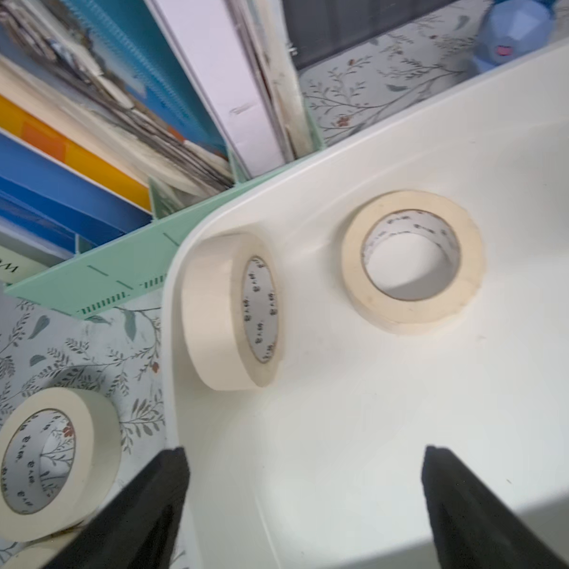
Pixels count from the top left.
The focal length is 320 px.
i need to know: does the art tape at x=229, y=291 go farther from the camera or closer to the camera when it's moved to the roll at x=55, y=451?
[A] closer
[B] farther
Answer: B
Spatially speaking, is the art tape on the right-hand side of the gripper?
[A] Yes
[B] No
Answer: B
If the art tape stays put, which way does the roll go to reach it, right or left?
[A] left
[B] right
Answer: B
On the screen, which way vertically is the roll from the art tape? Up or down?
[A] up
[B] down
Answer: B
